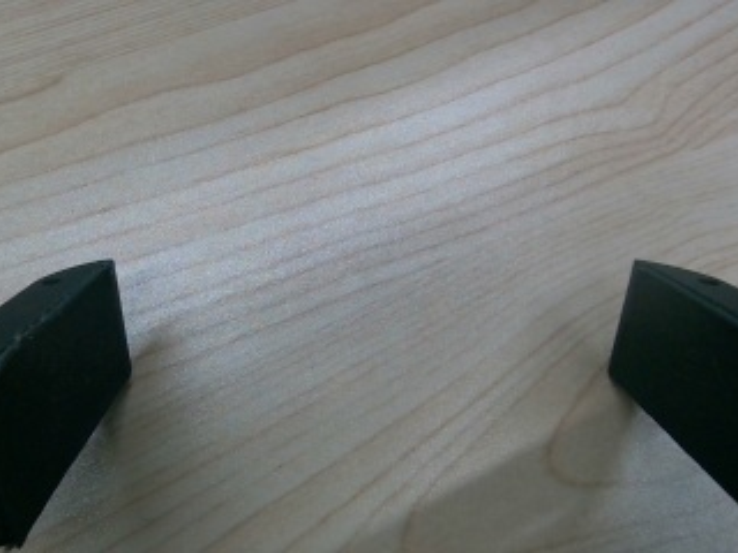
measured depth of the surface at <695, 111>: 132 millimeters
closer to camera (the surface at <282, 56> vs the surface at <146, 307>): The surface at <146, 307>
measured depth of the surface at <192, 517>: 83 millimeters
